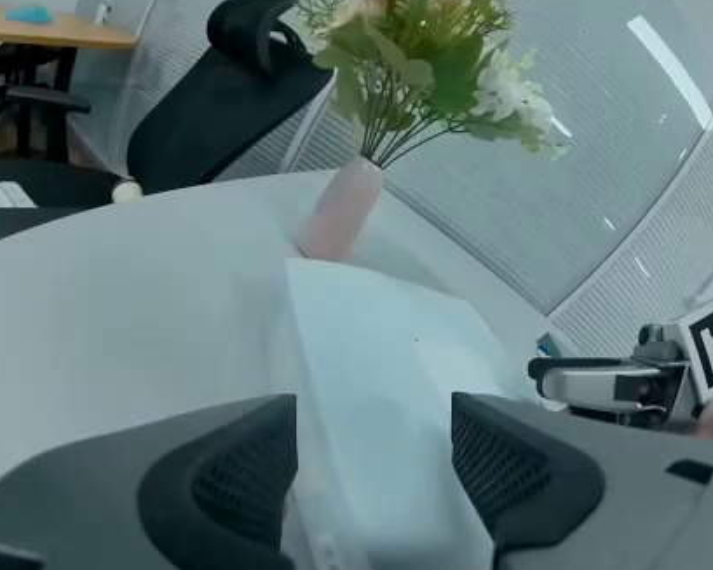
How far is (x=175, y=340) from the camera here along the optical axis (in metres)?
0.161

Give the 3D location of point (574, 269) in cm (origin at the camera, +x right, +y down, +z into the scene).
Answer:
(77.3, -4.7, 76.3)

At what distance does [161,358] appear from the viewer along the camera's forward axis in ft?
0.486

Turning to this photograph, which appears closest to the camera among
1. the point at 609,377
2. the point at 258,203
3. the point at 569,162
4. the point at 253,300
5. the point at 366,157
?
the point at 609,377

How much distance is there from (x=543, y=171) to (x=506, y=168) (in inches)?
4.80

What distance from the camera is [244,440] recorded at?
0.235ft

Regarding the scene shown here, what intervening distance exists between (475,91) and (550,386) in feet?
0.782

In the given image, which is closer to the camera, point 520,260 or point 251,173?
point 520,260

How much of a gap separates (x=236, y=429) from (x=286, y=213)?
320 mm

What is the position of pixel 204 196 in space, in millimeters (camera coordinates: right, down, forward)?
(-180, -102, 283)

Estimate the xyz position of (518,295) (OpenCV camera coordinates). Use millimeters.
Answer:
(560, 42, 818)

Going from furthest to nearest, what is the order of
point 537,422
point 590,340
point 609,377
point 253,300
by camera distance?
point 590,340
point 253,300
point 609,377
point 537,422

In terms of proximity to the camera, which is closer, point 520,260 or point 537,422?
point 537,422

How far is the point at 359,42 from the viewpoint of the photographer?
146 millimetres

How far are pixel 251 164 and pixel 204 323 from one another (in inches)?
35.45

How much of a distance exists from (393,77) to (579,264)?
0.963m

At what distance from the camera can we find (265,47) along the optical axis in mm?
373

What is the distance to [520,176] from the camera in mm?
696

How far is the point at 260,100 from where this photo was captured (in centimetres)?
43.7

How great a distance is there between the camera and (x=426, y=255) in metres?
0.548

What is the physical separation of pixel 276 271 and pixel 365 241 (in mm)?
194

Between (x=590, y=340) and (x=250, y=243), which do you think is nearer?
(x=250, y=243)

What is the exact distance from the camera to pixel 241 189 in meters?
0.339
